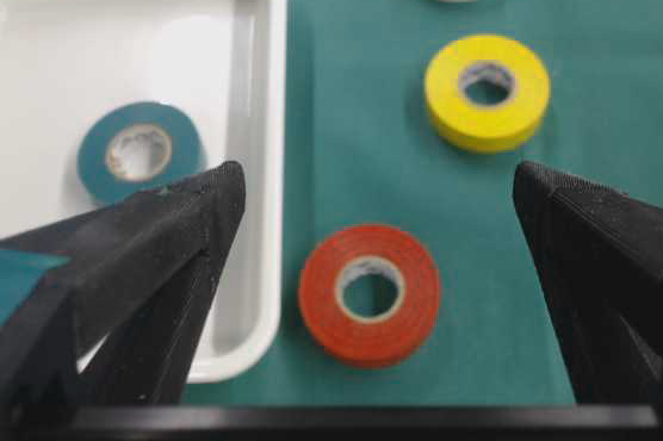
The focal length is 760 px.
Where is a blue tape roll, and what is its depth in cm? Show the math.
Position in the image: (160, 124)
Edge pixels: (78, 168), (195, 127)
Apparent size = √((195 - 78)² + (168 - 127)²) = 124 px
Real size ≈ 7.0 cm
Depth = focal length × real size / apparent size = 760 × 7.0 / 124 = 42.9 cm
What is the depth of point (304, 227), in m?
0.436
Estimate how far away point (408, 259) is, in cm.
40.3
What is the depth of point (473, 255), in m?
0.424
